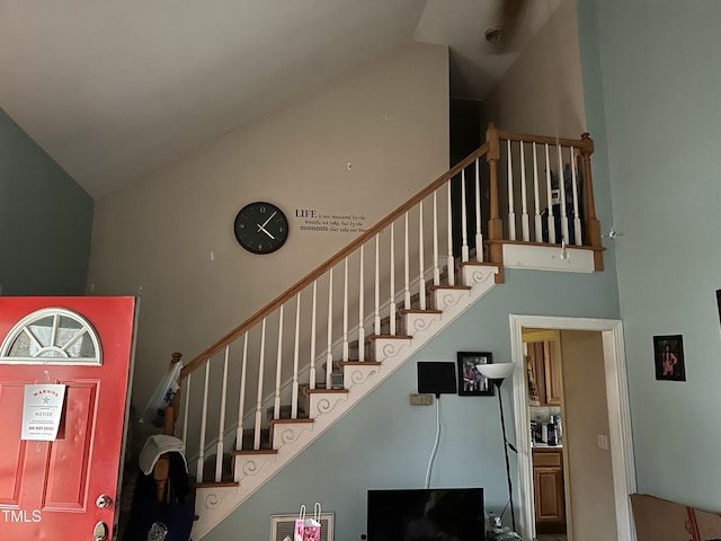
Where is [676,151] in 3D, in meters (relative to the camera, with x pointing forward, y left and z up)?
(3.43, -2.13, 0.80)

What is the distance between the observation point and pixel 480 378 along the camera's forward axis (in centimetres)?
358

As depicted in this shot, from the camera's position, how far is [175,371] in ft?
10.2

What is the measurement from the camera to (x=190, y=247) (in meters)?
4.50

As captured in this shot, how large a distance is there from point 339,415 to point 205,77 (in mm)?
2693

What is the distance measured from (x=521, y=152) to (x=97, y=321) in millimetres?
3889

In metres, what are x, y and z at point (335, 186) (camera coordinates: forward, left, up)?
(4.87, 0.24, 0.80)

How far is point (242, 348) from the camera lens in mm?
4359

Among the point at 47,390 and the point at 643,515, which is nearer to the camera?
the point at 47,390

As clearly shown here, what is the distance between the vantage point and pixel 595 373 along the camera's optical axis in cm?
413

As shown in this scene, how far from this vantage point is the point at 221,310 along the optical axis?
4453 millimetres

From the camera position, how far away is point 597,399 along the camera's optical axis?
4086 mm

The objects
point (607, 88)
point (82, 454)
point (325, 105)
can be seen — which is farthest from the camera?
point (325, 105)

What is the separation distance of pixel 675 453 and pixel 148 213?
4.44 meters

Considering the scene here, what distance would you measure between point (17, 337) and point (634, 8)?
4.70 metres

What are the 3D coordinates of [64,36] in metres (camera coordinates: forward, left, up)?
(2.81, 1.63, 1.29)

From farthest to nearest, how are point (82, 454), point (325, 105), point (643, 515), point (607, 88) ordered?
point (325, 105) → point (607, 88) → point (643, 515) → point (82, 454)

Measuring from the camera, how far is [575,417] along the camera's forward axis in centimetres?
442

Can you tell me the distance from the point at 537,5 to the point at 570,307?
2.91 m

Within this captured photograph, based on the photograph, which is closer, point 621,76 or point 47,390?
point 47,390

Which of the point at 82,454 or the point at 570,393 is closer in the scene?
the point at 82,454

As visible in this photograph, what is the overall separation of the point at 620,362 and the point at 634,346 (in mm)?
159

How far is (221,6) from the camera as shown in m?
3.32
